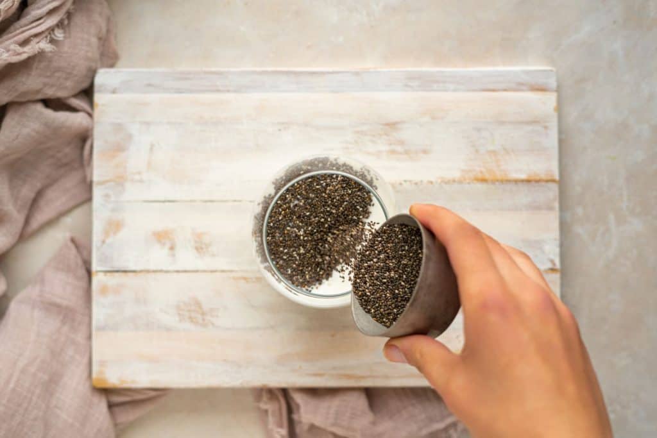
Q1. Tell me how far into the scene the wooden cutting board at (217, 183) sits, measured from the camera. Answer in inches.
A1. About 21.7 inches from the camera.

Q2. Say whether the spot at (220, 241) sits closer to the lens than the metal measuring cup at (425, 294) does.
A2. no

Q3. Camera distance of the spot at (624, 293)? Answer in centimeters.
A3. That's 59.6 centimeters.

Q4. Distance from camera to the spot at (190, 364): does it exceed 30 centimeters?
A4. yes

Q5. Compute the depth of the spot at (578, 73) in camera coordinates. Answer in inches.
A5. 23.2 inches or so.

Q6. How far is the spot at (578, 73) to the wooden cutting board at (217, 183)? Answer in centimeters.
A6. Looks like 33.1 centimeters.

